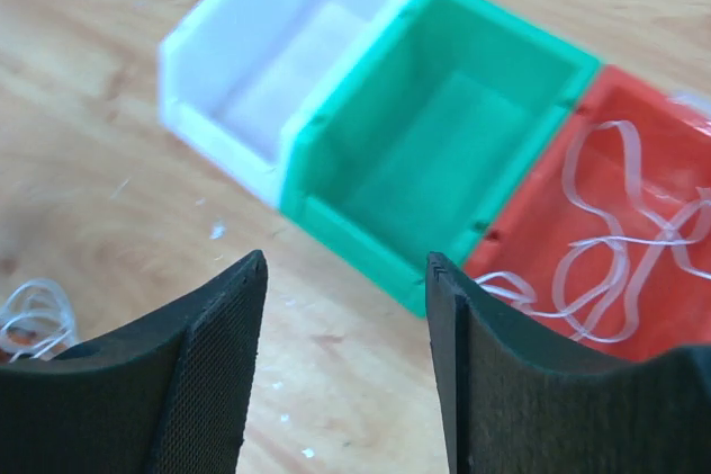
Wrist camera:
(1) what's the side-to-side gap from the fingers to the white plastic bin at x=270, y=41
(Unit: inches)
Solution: 2.9 left
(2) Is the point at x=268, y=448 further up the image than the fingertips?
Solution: no
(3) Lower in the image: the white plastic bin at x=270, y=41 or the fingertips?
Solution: the fingertips
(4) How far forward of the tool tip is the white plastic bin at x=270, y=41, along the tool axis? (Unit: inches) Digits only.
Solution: 10.8
